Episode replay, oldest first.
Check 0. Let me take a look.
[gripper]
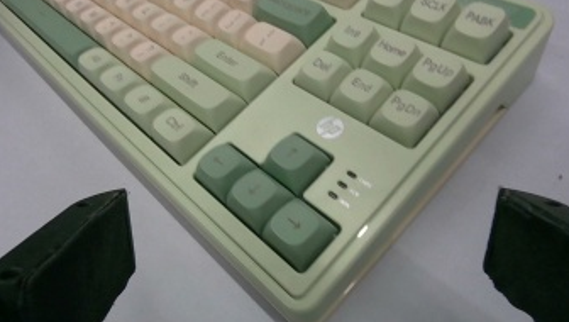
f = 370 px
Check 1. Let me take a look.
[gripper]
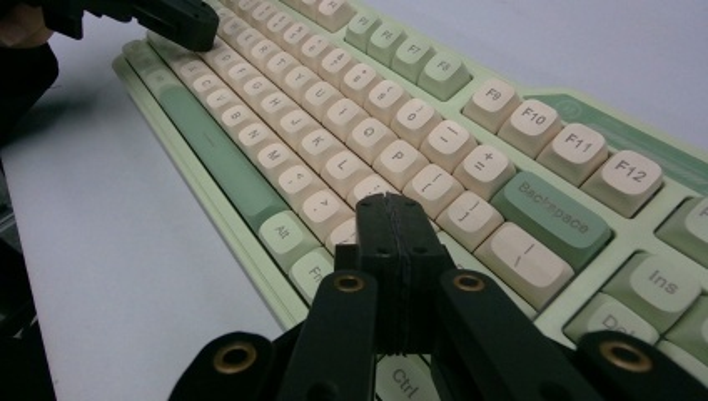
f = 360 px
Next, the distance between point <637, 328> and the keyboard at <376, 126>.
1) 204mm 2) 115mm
2
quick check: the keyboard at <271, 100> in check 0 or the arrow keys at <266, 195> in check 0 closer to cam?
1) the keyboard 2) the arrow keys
2
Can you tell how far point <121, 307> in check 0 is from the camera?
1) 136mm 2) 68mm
1
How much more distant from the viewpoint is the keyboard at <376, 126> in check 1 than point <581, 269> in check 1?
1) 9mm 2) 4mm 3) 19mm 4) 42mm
4
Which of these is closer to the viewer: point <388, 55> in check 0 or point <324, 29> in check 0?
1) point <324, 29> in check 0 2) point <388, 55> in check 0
2
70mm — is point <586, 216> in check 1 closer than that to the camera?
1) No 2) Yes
1
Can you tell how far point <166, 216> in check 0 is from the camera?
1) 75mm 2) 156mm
2
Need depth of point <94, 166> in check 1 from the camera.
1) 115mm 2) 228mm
2
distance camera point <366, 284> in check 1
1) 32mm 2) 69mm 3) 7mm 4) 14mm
2
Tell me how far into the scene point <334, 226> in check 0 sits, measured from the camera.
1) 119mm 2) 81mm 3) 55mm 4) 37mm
1
